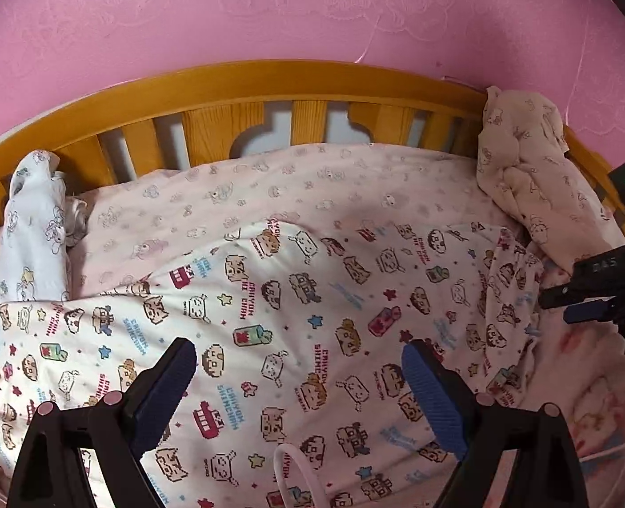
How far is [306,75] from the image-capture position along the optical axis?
1.063 ft

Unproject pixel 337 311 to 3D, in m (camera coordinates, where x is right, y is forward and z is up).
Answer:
(0.025, 0.263, -0.056)

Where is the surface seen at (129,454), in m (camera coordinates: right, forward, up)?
(-0.042, 0.039, -0.046)

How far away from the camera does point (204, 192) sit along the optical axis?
0.343 meters

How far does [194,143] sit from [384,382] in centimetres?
39.0

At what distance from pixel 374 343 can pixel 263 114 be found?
33.0 cm

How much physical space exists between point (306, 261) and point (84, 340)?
25.5cm

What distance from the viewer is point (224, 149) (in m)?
0.374

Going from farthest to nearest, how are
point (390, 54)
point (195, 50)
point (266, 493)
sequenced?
point (390, 54)
point (195, 50)
point (266, 493)

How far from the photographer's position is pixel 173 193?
33.3 cm

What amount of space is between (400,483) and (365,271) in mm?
222

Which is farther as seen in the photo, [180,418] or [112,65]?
[112,65]

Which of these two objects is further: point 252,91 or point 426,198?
point 426,198

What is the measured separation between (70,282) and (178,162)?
0.249 m

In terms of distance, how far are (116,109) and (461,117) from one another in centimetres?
60.3

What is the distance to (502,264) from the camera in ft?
0.985

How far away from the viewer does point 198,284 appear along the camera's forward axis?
0.252m

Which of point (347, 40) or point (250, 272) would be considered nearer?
point (250, 272)

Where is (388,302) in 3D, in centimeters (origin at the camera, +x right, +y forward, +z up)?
(7.9, 27.2, -5.0)

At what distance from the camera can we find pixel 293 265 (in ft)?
0.912

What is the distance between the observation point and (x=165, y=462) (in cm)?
15.8

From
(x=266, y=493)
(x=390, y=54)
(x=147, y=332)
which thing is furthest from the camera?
(x=390, y=54)

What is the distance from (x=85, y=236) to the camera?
0.274m
